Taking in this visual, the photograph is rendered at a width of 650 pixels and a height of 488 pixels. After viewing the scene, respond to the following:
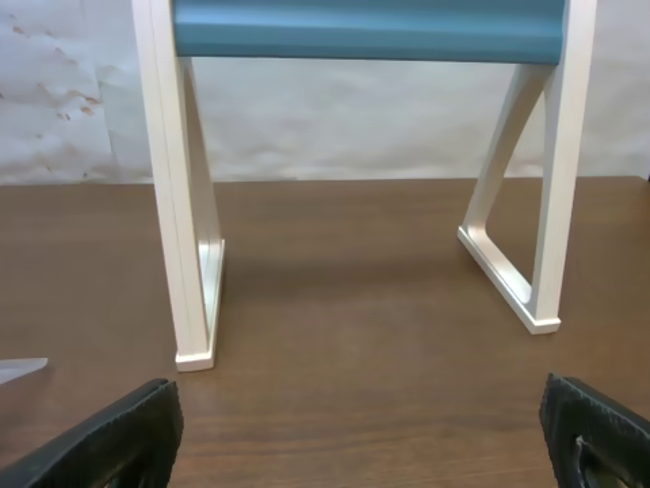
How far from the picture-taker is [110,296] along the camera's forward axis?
1.370 feet

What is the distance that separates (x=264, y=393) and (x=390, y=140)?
0.421 m

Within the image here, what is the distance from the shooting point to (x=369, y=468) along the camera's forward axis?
27.0 centimetres

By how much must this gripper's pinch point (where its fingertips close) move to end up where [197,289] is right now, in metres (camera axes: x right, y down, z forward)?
(-0.099, 0.001, 0.224)

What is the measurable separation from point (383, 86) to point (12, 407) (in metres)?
0.514

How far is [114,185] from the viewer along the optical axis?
0.620 meters

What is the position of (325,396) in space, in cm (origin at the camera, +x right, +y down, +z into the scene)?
(0.1, 10.9, 31.8)

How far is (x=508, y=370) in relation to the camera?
13.19 inches

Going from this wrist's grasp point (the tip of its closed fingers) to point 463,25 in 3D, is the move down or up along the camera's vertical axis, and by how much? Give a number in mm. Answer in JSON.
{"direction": "up", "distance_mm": 176}

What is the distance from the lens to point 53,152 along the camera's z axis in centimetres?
60.0

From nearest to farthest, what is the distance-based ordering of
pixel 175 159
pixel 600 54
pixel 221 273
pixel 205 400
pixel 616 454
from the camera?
pixel 616 454
pixel 175 159
pixel 205 400
pixel 221 273
pixel 600 54

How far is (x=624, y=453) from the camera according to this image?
6.5 cm

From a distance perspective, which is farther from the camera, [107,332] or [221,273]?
[221,273]

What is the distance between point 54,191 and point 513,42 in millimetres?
571

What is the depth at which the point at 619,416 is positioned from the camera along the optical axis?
0.071 meters

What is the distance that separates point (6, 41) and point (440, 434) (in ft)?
2.034

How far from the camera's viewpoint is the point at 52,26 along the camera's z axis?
53.5cm

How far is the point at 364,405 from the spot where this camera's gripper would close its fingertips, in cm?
22.8

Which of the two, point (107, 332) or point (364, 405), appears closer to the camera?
point (364, 405)

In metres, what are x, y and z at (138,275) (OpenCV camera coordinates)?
(-0.179, 0.031, 0.444)

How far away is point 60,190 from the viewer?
0.605m

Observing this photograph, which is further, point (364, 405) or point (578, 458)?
point (364, 405)

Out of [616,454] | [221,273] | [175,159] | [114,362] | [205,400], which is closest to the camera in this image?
[616,454]

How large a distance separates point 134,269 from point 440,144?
0.434m

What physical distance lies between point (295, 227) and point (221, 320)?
17.2 centimetres

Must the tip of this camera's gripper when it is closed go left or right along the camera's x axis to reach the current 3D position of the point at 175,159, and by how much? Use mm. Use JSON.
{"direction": "left", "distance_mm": 104}

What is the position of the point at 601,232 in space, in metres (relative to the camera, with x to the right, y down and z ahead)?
(0.344, -0.014, 0.522)
